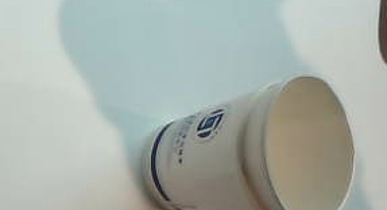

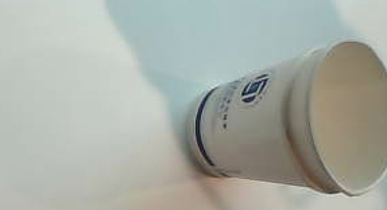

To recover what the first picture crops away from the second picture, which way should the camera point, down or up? down
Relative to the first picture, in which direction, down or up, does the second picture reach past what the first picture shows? down
